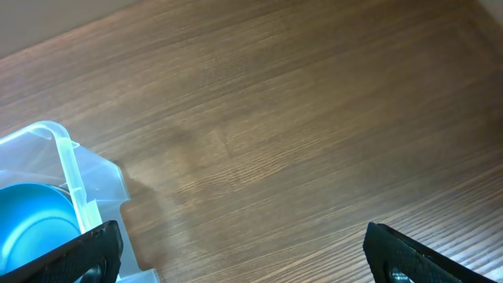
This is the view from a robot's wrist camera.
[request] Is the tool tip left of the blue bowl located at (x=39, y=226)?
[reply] No.
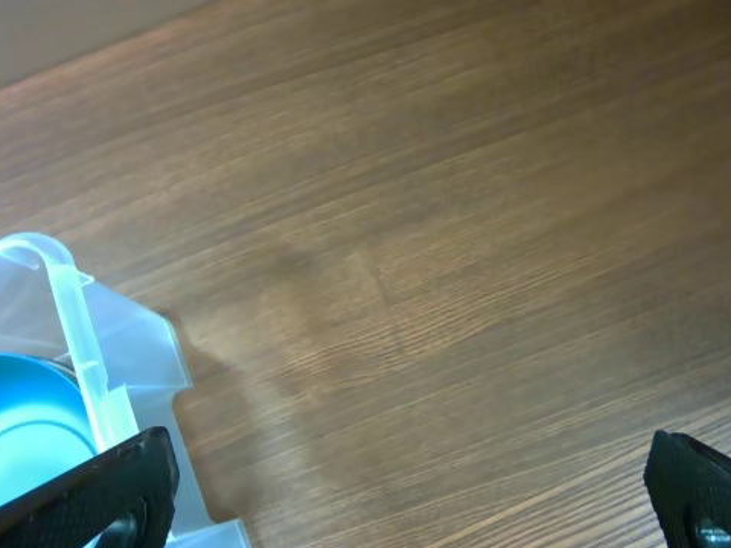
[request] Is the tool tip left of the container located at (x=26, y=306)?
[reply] No.
